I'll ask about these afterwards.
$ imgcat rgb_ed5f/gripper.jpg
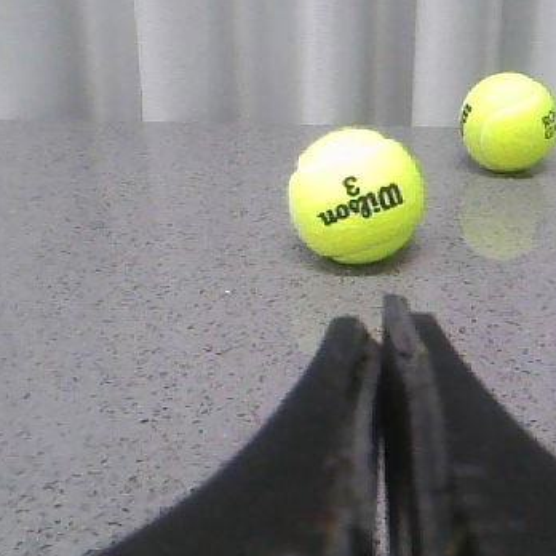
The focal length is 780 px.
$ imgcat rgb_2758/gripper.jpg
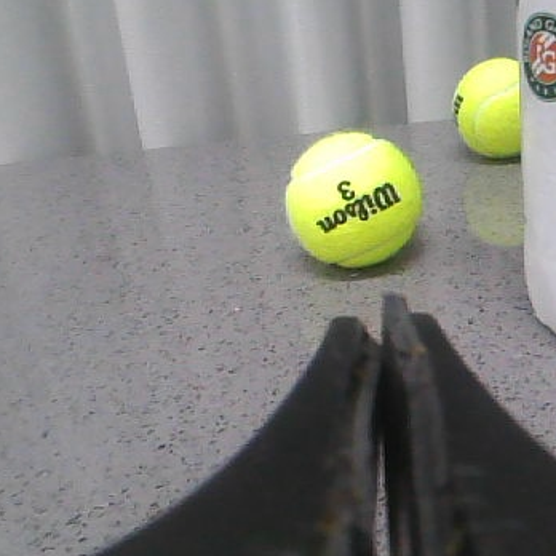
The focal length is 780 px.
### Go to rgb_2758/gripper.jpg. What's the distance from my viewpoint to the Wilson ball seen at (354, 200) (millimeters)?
367 mm.

